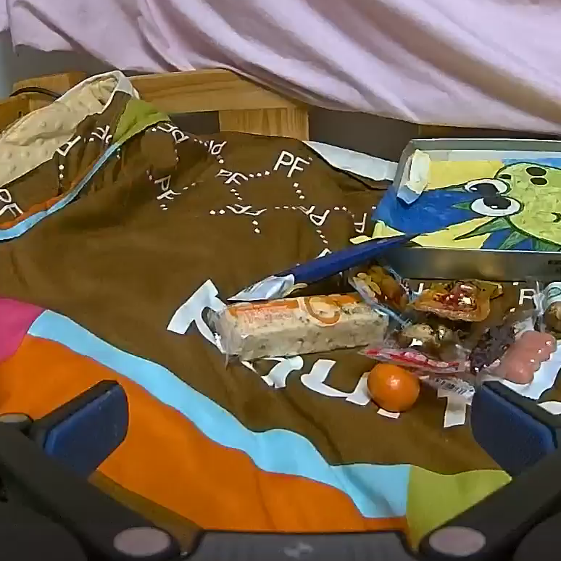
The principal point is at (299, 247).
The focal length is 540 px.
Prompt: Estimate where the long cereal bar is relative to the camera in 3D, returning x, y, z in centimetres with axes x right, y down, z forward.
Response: (0.2, 5.1, 36.6)

